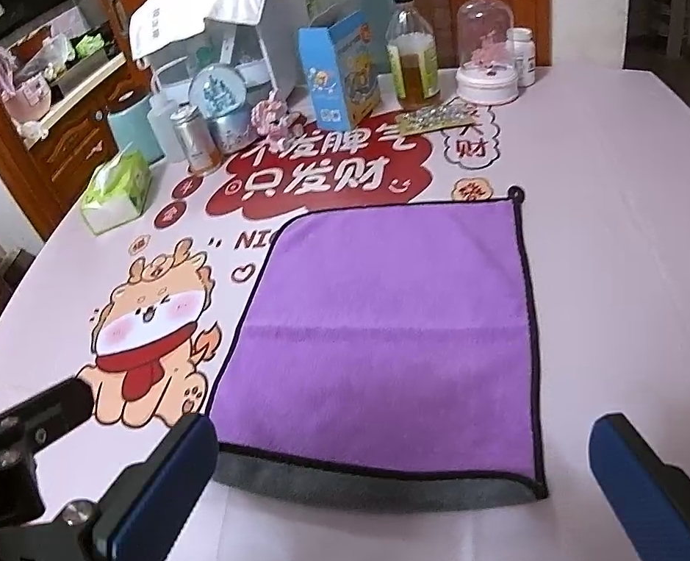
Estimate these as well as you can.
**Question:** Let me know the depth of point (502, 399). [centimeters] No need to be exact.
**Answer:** The camera is 34 cm from point (502, 399).

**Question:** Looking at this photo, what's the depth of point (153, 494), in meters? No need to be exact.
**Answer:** 0.08 m or so.

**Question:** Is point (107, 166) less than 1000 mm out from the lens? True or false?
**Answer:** true

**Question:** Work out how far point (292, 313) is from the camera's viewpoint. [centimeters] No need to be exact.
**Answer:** The camera is 45 cm from point (292, 313).

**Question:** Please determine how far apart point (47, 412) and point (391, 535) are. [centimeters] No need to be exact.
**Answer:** Around 25 cm, point to point.

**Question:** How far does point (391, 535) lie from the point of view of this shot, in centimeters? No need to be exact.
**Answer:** Point (391, 535) sits about 29 cm away.

